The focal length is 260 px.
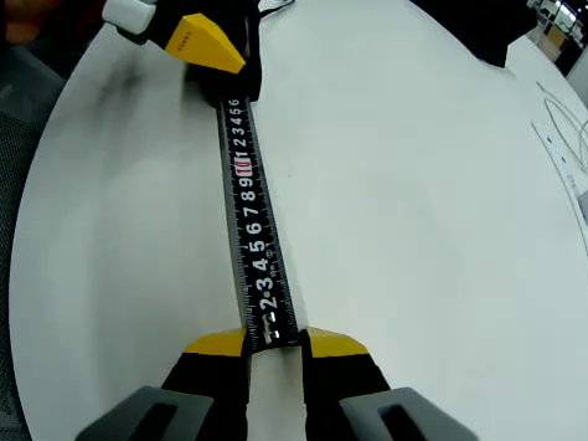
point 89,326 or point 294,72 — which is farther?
point 294,72

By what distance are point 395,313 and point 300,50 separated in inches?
9.30

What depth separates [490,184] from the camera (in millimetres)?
174

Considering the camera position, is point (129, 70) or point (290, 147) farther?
point (129, 70)

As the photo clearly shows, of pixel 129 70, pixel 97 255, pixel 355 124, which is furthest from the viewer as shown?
pixel 129 70

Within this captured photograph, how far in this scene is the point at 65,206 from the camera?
143 mm

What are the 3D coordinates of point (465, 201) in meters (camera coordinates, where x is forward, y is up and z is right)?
(0.165, 0.012, 0.128)

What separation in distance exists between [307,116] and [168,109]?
0.111 m

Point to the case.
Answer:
[231, 19]

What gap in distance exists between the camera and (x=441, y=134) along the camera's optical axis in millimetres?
188

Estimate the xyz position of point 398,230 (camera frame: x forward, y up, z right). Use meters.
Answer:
(0.153, -0.007, 0.065)

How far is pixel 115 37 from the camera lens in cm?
23.8

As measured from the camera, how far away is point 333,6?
10.67 inches

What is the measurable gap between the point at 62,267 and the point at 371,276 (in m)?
0.201

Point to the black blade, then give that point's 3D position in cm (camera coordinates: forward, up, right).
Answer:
(252, 224), at (13.6, -0.2, -2.2)

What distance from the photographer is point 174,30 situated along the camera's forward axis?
0.374ft

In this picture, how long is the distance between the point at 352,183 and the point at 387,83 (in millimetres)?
119

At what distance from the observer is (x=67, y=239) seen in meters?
0.134

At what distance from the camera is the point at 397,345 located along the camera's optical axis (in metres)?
0.127
